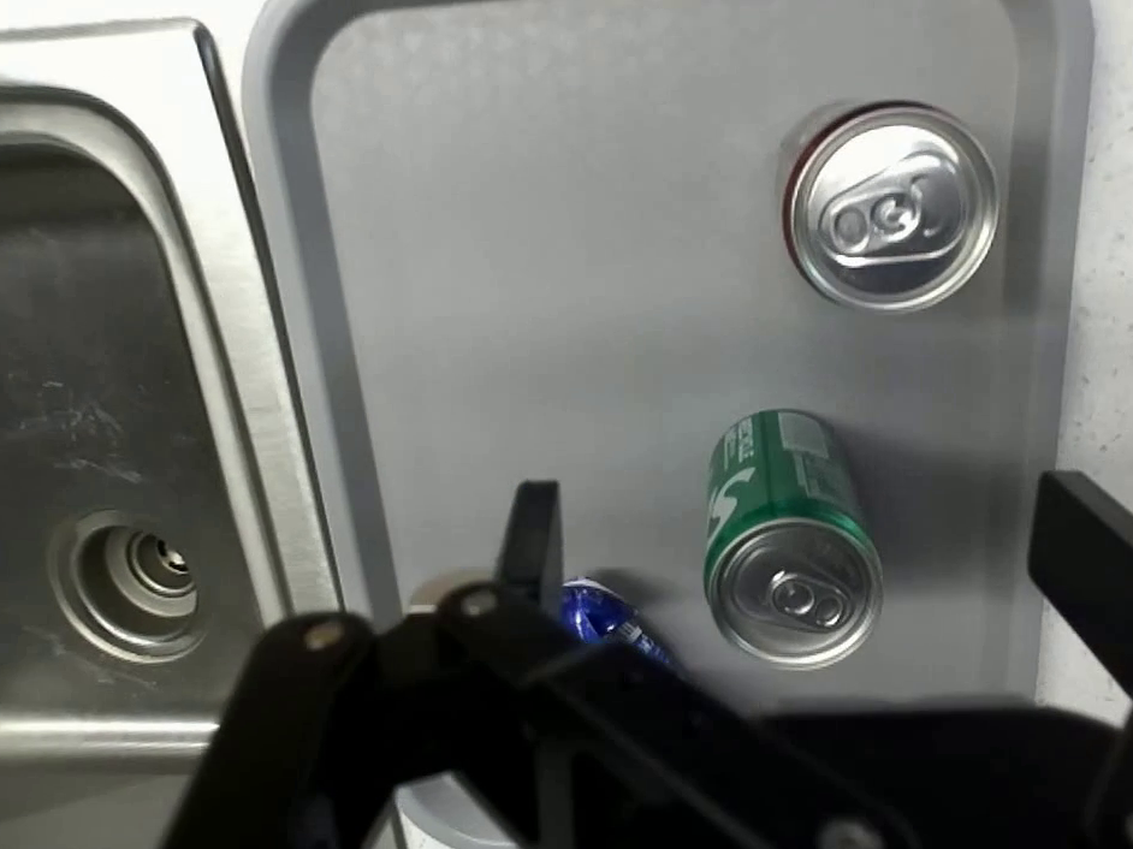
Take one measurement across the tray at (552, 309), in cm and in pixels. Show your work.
True size ≈ 30.4 cm
Opposite edges: (292, 349), (1065, 349)
Size in the image = 1065 - 292 = 773 px
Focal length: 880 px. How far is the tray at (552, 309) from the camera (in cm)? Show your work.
Distance from the camera = focal length · true size / size in the image = 880 · 30.4 / 773 = 34.6 cm
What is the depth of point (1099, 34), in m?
0.307
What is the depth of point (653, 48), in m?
0.323
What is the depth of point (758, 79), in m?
0.322
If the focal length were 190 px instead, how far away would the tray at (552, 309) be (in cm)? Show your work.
Distance from the camera = focal length · true size / size in the image = 190 · 30.4 / 773 = 7.5 cm
